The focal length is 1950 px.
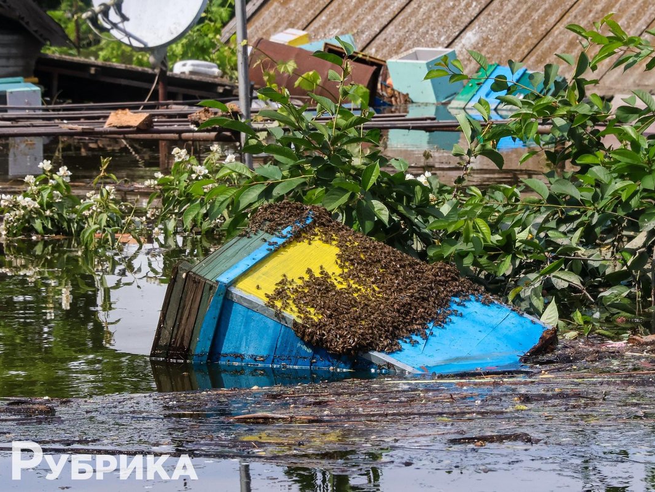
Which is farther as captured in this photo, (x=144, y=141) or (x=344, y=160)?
(x=144, y=141)

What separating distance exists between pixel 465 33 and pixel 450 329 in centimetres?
4063

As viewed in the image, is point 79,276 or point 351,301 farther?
point 79,276

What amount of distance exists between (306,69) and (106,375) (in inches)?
1280

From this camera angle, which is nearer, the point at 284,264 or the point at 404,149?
the point at 284,264

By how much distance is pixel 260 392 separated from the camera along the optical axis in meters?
8.62

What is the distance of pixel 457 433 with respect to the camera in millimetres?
7279

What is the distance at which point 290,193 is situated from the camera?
1158 cm

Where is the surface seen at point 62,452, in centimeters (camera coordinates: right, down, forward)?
(-96, 74, 705)

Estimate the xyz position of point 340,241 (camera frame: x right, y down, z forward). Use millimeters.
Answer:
(70, -22, 10469)

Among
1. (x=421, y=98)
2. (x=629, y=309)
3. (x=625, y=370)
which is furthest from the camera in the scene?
(x=421, y=98)

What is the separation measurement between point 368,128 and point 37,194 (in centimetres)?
583

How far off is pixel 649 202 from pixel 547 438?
4.53m

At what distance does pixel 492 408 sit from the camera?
25.6 feet

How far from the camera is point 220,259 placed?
33.7 ft

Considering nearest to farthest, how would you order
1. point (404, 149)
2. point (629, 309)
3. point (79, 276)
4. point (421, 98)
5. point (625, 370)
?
1. point (625, 370)
2. point (629, 309)
3. point (79, 276)
4. point (404, 149)
5. point (421, 98)

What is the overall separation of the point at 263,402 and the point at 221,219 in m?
8.88

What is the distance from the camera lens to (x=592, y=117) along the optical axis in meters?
12.0

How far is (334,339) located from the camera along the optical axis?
31.1ft

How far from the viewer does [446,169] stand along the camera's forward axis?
2565 cm

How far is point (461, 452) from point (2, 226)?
10443mm

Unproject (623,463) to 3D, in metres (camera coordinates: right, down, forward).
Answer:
(1.03, 0.75, 6.78)

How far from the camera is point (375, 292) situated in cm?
1006
